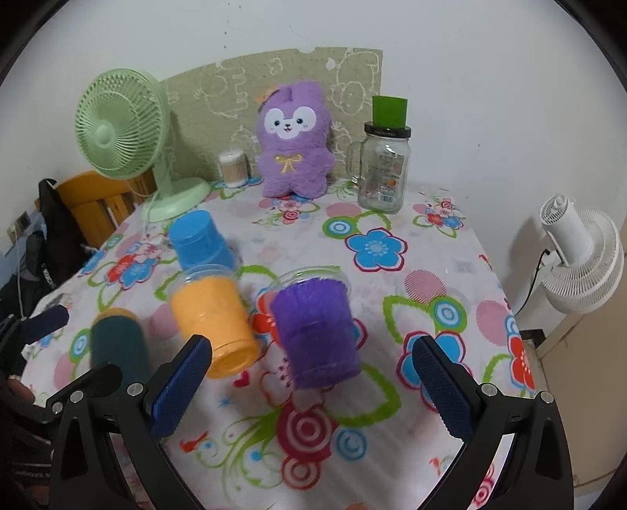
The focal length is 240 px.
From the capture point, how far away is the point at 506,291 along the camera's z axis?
63.8cm

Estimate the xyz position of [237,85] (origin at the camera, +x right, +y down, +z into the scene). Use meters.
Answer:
(-0.150, -0.371, 0.370)

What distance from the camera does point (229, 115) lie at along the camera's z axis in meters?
0.418

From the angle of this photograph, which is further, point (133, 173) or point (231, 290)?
point (133, 173)

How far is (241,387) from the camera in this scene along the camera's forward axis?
0.187 meters

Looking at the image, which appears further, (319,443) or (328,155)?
(328,155)

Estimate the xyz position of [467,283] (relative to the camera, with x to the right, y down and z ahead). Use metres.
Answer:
(0.196, 0.019, 0.259)

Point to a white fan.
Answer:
[579, 255]

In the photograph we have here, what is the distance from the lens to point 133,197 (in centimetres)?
57.2

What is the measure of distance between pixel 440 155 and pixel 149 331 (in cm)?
59.0

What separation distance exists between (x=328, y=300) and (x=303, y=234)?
18.4cm

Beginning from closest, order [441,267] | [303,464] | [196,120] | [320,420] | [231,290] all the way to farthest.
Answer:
1. [303,464]
2. [320,420]
3. [231,290]
4. [441,267]
5. [196,120]

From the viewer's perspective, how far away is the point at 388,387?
0.181 m

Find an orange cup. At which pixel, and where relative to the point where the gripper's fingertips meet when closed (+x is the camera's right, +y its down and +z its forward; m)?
(213, 318), offset (-0.077, 0.002, 0.046)

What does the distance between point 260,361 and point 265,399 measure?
3.7 centimetres

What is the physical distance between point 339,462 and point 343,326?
108 millimetres

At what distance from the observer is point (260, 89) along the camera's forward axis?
37.7 cm

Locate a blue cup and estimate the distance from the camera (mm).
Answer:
(202, 240), 229 mm

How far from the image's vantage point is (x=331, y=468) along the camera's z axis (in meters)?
0.135

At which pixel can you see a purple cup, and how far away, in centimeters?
(315, 327), 16.6 centimeters

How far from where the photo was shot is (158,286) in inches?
11.01

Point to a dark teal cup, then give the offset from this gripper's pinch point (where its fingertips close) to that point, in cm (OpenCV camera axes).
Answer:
(117,345), offset (-17.7, 3.3, 2.8)
